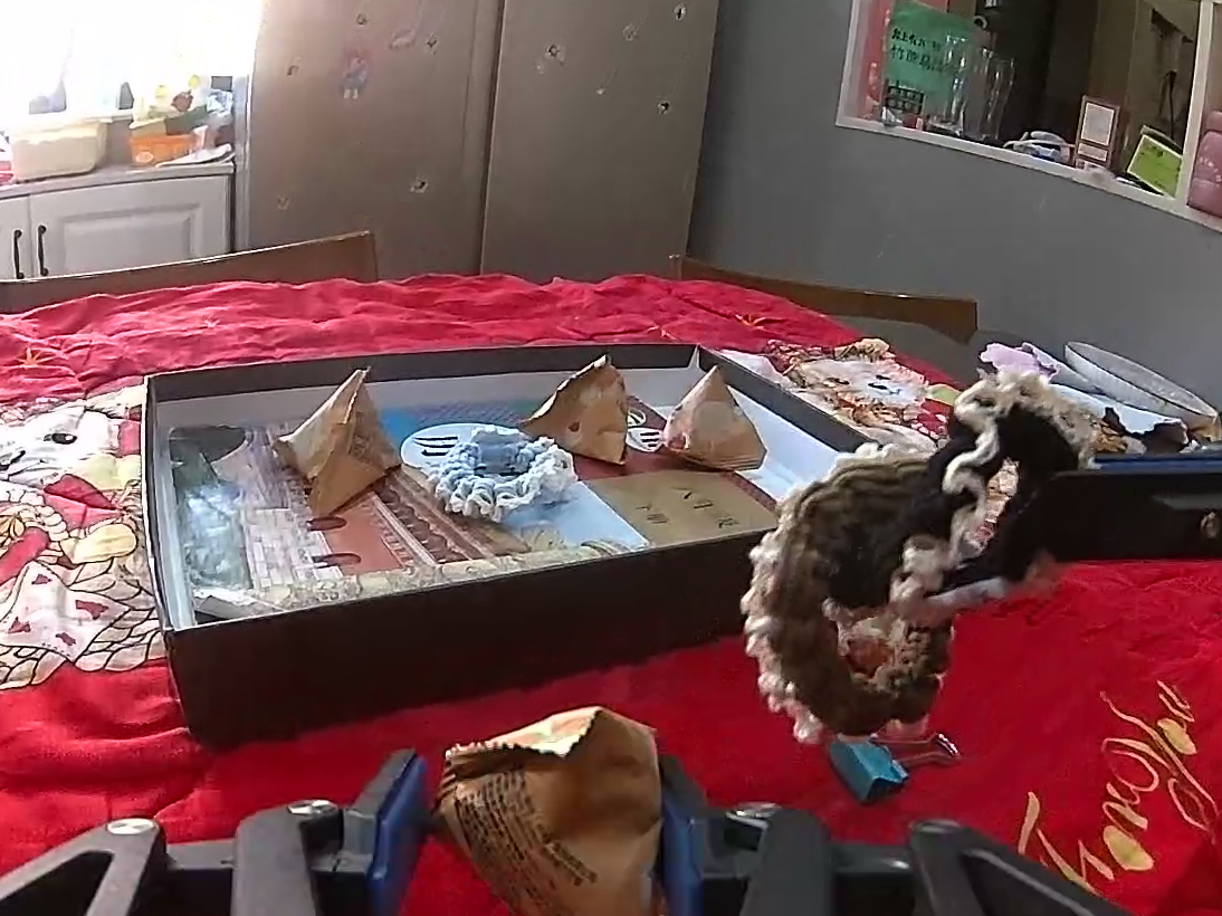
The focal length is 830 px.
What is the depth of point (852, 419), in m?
0.52
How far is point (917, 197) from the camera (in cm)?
117.1
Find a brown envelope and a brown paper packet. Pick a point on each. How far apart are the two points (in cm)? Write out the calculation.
Brown envelope: pixel (707, 428), depth ~ 39.2 cm
Brown paper packet: pixel (583, 418), depth ~ 39.4 cm
Offset across the image ~ 6.0 cm
Depth offset = 39.4 - 39.2 = 0.2 cm
Total distance = sqrt(offset across the image**2 + depth offset**2) = sqrt(6.0**2 + 0.2**2) = 6.0 cm
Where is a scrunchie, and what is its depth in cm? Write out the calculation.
Position in the image: (540, 474)
Edges: (440, 463), (571, 489)
Size in pixels = sqrt((571 - 440)**2 + (489 - 463)**2) = 134 px
Physical size ~ 5.7 cm
Distance from the camera = focal length * physical size / size in pixels = 830 * 5.7 / 134 = 35.3 cm
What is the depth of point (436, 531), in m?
0.33
